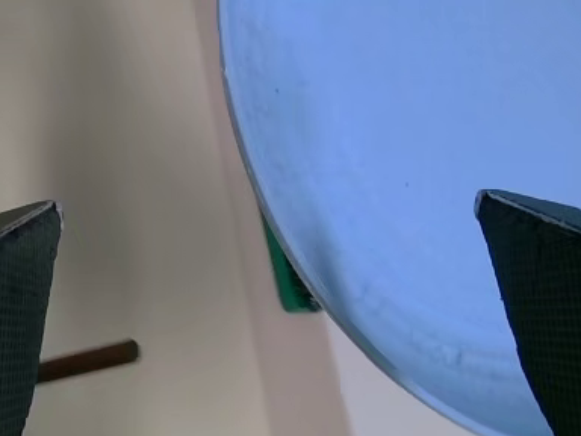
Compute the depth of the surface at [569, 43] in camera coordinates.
It's roughly 7.6 inches from the lens.
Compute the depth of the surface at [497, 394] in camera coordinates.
It's roughly 6.0 inches from the lens.
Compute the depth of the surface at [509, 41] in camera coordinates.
It's roughly 7.1 inches from the lens.
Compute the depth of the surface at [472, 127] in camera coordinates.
It's roughly 6.6 inches from the lens.
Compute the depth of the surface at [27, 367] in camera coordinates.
It's roughly 3.3 inches from the lens.
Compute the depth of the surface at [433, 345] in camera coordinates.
It's roughly 5.9 inches from the lens.
